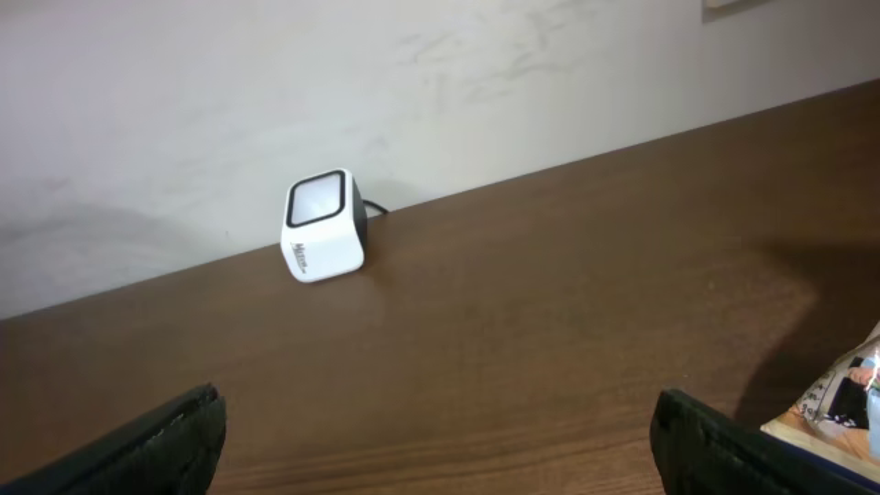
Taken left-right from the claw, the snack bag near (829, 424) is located 7.0 in right.
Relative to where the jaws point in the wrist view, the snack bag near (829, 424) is 3.4 in down.
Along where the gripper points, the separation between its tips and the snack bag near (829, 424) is 3.1 in.
